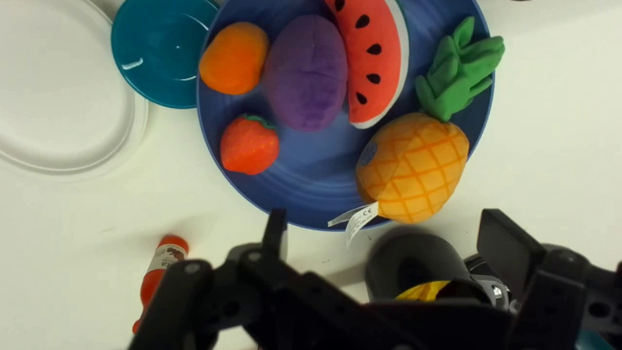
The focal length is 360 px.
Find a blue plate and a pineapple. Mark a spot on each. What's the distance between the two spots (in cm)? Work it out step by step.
Blue plate: at (313, 177), depth ≈ 36.4 cm
Pineapple: at (413, 167), depth ≈ 28.1 cm
Offset across the image ≈ 7.9 cm
Depth offset = 36.4 - 28.1 = 8.3 cm
Total distance = √(offset across the image² + depth offset²) = √(7.9² + 8.3²) = 11.5 cm
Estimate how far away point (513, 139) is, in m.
0.36
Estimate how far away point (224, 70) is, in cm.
26.4
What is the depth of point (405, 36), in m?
0.26
